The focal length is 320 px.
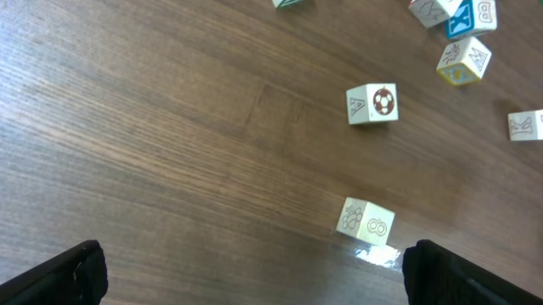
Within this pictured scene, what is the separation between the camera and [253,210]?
0.250m

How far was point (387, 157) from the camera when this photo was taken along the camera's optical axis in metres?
0.298

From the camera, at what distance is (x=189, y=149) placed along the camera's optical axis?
0.232m

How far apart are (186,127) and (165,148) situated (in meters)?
0.021

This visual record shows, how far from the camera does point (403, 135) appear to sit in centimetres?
30.5

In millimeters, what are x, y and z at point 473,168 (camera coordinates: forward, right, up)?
(339, 211, -16)

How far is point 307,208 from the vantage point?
26.7 centimetres

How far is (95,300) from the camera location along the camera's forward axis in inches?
3.56

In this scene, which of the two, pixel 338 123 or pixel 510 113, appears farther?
pixel 510 113

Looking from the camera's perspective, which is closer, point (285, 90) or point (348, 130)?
point (285, 90)

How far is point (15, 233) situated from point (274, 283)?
182 millimetres

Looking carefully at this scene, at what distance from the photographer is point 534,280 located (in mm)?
371

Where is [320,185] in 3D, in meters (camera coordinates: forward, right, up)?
(0.272, 0.041, -0.028)

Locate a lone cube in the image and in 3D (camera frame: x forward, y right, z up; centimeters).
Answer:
(367, 220), at (25.2, 7.5, -5.3)

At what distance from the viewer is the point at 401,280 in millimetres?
301

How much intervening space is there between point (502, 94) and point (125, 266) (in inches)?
16.10

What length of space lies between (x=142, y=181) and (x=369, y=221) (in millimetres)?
173

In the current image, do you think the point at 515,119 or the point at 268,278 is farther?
the point at 515,119
